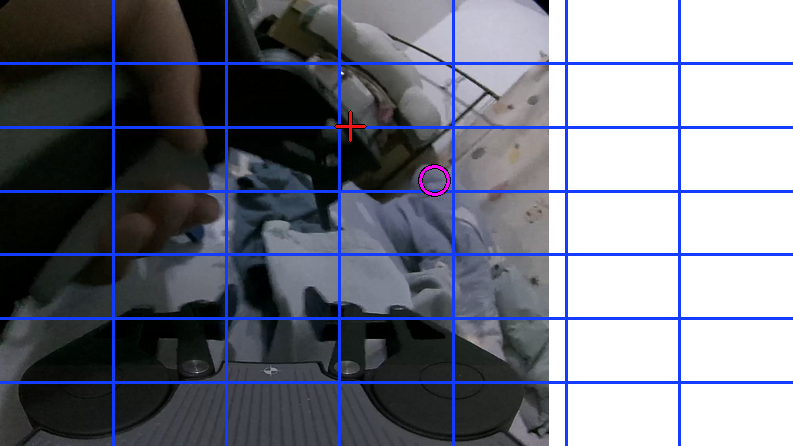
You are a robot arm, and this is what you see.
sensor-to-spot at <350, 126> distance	11.1 cm.
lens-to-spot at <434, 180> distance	75.8 cm.
